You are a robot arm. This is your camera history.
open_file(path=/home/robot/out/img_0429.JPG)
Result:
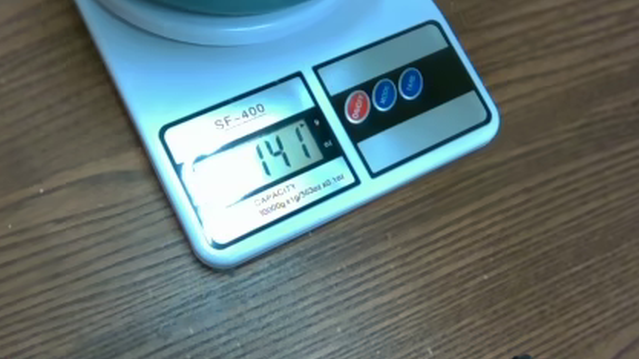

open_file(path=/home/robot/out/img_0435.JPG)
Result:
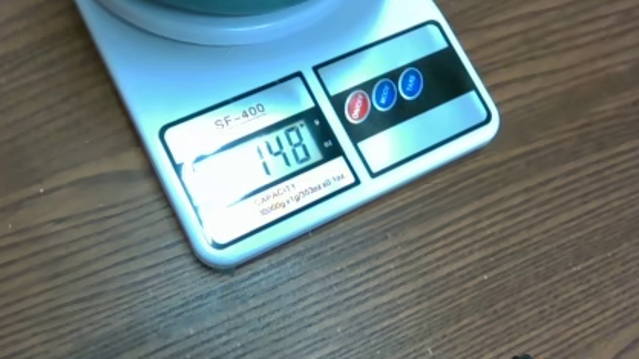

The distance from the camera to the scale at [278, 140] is 21.0 cm.
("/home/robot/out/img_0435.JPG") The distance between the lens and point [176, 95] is 20.6 cm.
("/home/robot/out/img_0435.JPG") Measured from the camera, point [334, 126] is 21.8 cm away.
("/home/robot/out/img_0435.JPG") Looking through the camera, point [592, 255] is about 23.9 cm away.
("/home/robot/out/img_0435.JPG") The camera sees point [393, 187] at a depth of 21.8 cm.
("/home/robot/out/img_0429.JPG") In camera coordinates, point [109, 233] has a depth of 19.9 cm.
